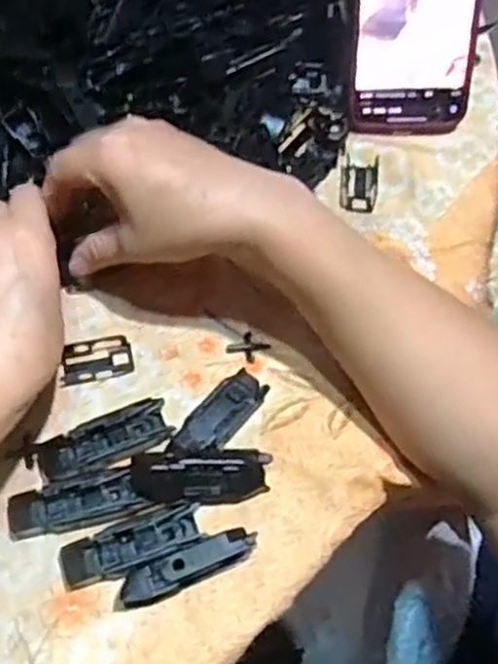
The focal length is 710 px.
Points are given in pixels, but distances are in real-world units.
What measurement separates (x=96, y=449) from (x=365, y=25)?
30.1cm

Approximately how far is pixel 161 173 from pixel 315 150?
0.468ft

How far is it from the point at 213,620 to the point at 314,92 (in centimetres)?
33.0

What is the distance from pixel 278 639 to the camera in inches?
37.85

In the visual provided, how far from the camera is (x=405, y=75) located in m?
0.454

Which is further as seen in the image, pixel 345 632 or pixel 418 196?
pixel 345 632

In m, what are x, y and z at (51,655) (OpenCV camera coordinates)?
(-0.089, 0.146, 0.314)

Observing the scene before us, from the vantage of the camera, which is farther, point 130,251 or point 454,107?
point 454,107

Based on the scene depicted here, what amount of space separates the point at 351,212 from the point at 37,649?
0.969 ft

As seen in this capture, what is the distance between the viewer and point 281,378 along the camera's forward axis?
0.389m

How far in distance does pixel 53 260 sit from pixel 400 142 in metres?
0.253

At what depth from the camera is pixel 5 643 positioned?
31.6 cm

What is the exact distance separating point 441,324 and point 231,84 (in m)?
0.198

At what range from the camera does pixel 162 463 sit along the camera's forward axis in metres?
0.338

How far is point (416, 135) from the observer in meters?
0.470

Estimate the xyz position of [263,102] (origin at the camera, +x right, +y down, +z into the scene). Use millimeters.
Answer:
(8, -141, 438)

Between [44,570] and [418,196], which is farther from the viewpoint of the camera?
[418,196]

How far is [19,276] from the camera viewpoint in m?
0.309

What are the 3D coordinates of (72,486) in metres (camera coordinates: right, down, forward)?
(-0.086, 0.075, 0.339)

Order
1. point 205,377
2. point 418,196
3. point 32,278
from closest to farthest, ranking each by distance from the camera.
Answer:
point 32,278 < point 205,377 < point 418,196

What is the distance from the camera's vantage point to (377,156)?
0.452m

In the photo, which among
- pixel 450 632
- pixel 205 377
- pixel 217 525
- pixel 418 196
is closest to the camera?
pixel 217 525

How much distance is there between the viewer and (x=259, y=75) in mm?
437
